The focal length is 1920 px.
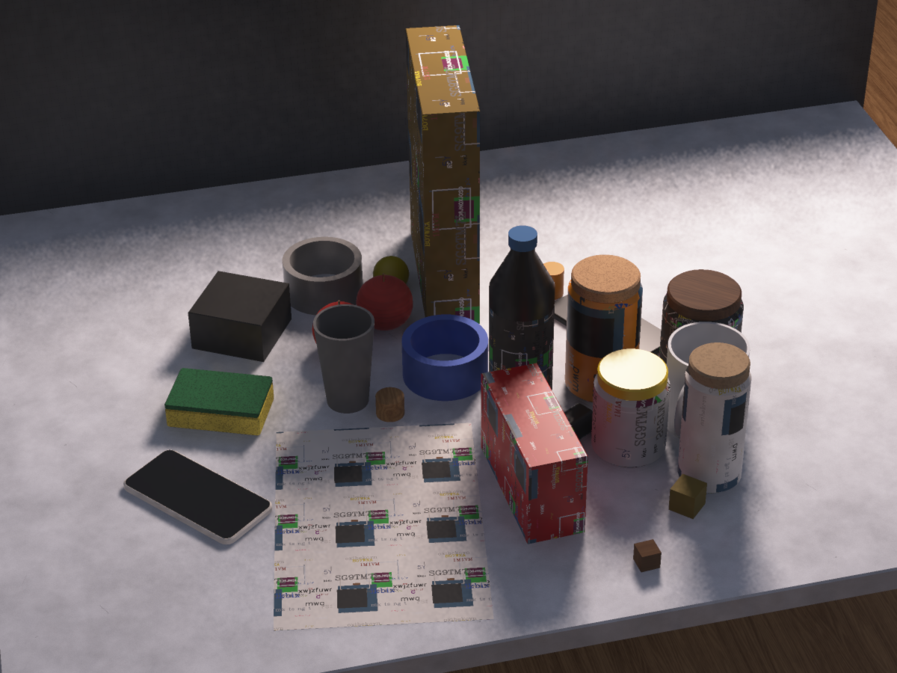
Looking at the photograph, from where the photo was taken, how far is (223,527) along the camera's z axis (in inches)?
76.09

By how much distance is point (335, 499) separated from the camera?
6.488 feet

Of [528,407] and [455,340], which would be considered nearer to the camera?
[528,407]

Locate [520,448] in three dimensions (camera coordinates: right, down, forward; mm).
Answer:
(71, 109, 1884)

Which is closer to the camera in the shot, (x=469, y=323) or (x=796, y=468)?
(x=796, y=468)

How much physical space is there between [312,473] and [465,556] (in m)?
0.204

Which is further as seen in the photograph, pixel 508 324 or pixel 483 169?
pixel 483 169

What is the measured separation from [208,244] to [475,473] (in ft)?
1.772

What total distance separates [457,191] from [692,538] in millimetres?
469

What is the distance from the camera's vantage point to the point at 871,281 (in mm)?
2280

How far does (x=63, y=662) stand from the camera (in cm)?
179.8

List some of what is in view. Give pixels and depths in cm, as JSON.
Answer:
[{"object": "cylinder", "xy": [389, 404], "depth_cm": 206.3}]

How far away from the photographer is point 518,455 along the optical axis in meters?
1.891

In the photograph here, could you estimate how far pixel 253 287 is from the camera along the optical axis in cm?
219.3

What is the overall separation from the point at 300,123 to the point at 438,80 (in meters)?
0.378

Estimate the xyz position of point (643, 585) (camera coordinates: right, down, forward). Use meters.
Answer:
(0.190, 0.243, 1.871)

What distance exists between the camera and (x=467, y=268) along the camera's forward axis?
217.2 cm

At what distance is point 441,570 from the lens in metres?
1.891
